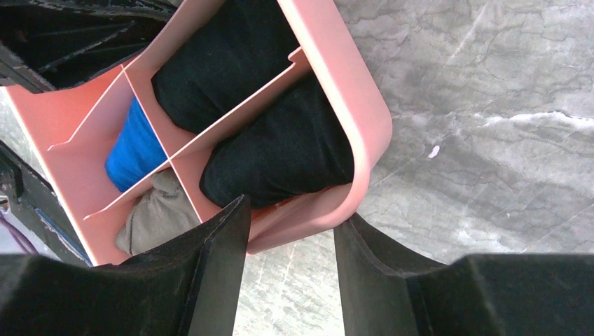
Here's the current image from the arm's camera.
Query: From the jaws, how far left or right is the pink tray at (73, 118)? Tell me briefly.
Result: It's 184 mm left.
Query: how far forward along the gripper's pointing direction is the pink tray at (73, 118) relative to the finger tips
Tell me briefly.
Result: Around 107 mm to go.
